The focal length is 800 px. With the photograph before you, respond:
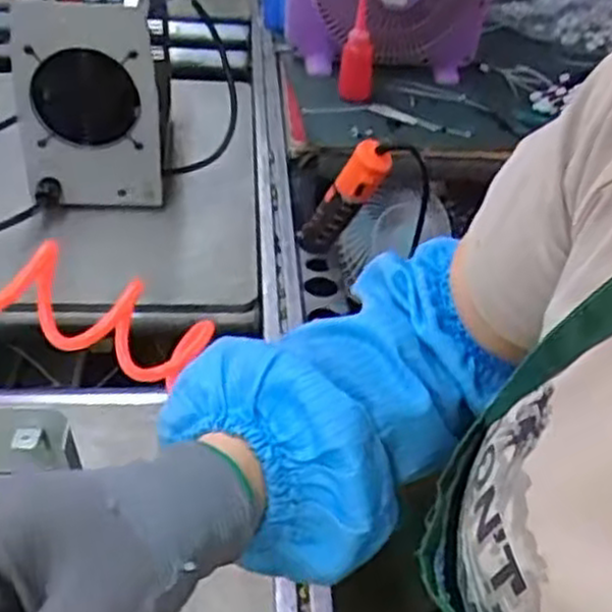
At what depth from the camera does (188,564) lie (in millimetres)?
270

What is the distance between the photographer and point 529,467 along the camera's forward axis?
26.1 cm

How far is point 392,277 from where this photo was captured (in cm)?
39.5

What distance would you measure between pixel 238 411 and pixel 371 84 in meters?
0.944

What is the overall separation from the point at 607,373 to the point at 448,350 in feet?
0.394

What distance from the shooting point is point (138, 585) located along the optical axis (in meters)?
0.255

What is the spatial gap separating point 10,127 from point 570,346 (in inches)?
40.53

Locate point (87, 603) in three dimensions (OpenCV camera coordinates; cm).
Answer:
(-6.6, 9.0, 24.4)

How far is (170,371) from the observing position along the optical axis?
0.529m

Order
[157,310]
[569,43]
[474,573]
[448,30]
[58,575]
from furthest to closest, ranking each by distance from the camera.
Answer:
[569,43] > [448,30] > [157,310] > [474,573] > [58,575]

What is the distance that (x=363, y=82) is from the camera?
3.868ft

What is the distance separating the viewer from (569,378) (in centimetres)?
25.8

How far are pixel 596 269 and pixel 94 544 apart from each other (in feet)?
0.605

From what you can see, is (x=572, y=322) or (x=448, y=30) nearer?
(x=572, y=322)

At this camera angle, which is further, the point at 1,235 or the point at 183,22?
the point at 183,22

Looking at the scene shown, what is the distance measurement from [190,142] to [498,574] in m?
0.905

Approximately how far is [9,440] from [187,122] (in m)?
0.828

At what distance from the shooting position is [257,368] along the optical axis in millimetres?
323

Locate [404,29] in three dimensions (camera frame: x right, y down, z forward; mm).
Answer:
(143, -402, 1156)

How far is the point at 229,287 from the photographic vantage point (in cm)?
85.2

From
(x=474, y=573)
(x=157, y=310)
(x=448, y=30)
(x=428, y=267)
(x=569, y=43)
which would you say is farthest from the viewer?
(x=569, y=43)

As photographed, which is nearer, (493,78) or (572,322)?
(572,322)

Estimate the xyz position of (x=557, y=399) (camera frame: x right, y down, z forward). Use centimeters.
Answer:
(8.2, 3.1, 25.9)
